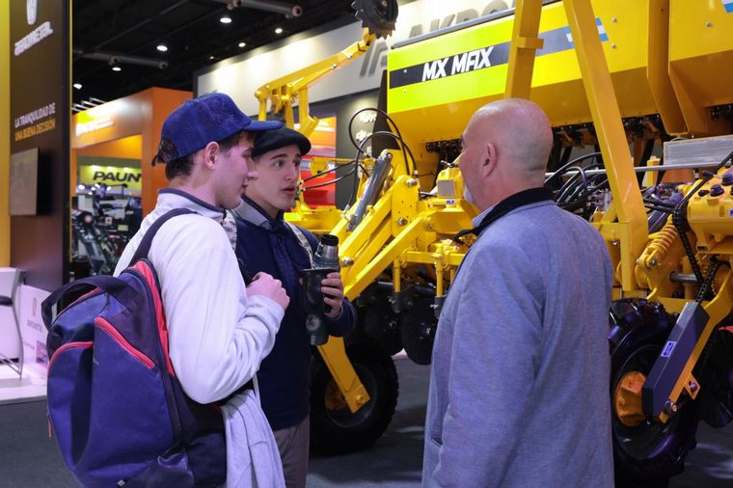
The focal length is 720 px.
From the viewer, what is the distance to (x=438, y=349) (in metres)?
1.53

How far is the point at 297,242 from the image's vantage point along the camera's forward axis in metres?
2.29

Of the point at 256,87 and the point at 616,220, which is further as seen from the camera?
the point at 256,87

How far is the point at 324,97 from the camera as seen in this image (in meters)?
10.5

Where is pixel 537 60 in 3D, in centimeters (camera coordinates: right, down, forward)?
(112, -120, 469)

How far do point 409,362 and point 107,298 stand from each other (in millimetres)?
6032

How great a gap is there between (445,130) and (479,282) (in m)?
4.20

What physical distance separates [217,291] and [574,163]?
277 cm

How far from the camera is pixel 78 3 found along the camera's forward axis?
53.9ft

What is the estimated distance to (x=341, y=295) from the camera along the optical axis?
2.13m

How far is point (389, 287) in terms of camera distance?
4766 millimetres

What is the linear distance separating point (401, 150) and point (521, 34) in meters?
2.33

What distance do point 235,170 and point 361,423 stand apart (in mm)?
3069

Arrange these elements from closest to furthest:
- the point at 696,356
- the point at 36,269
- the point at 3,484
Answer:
the point at 696,356
the point at 3,484
the point at 36,269

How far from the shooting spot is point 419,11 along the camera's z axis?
8.95 meters

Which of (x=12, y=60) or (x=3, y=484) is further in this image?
(x=12, y=60)

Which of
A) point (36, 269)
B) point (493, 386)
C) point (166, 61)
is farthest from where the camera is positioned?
point (166, 61)

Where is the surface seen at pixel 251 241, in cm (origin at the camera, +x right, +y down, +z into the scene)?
(-35, -1, 215)

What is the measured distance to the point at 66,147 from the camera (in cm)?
567

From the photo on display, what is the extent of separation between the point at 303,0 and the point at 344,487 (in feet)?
42.4

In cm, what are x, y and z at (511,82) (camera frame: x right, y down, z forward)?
(61, -68, 302)

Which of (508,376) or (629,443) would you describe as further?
(629,443)

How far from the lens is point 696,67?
148 inches
